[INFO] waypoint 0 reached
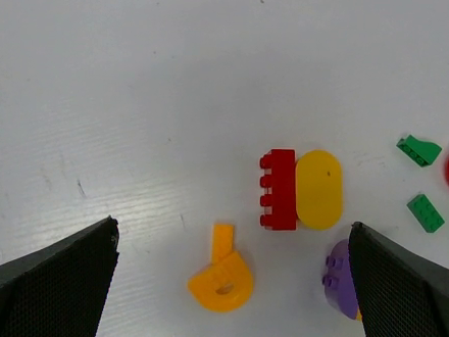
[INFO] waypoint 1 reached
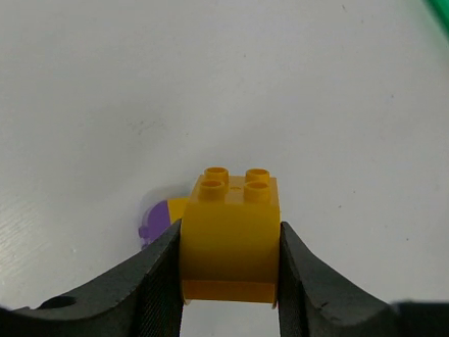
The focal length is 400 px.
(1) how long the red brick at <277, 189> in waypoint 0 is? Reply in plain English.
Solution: About 6.3 cm.
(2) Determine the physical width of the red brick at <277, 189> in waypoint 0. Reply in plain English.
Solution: My estimate is 2.2 cm.
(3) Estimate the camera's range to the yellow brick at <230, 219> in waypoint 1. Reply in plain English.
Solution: 12.8 cm or so.
